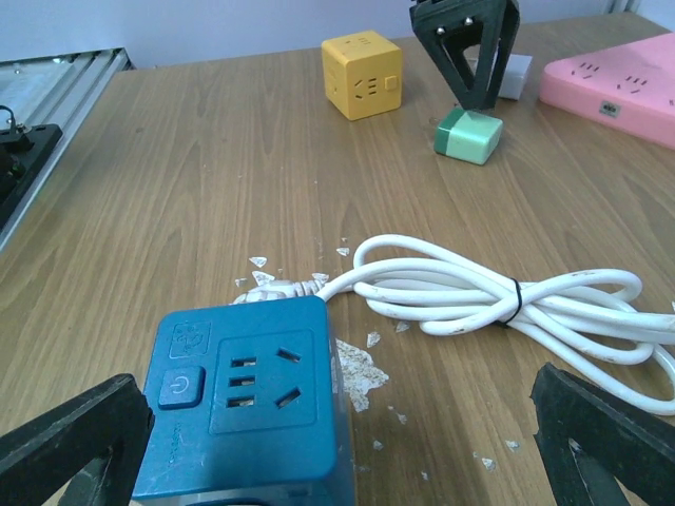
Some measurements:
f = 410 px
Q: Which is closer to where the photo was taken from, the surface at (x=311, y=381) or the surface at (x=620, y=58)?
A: The surface at (x=311, y=381).
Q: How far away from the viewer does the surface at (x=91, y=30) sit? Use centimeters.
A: 56.0 cm.
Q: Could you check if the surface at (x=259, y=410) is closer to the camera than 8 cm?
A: No.
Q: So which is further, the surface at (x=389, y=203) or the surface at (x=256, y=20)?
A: The surface at (x=256, y=20).
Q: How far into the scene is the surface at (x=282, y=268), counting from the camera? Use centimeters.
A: 27.8 cm.
